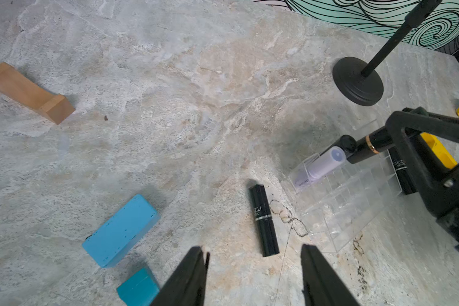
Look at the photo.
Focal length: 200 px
Q1. Would you need to subtract from the wooden block seen at (48, 104)'s x-coordinate to reach the centre's x?
A1. no

Q2. In OpenGL-style texture coordinates with v = 0 at the bottom of the image, which has the greater v, the wooden block seen at (48, 104) or the blue block seen at (109, 244)?
A2. the wooden block

Q3. If the photo is revealed on screen with a downward wipe, which of the blue block seen at (109, 244) or the wooden block seen at (48, 104) shows up first?
A3. the wooden block

